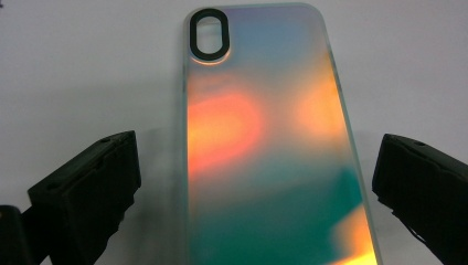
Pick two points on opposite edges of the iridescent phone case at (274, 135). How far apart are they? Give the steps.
Physical size ≈ 7.6 cm
Edges: (186, 137), (350, 134)
Apparent size = √((350 − 186)² + (137 − 134)²) = 164 px
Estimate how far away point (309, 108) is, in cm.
11.5
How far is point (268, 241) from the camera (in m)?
0.095
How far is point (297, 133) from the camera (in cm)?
11.1
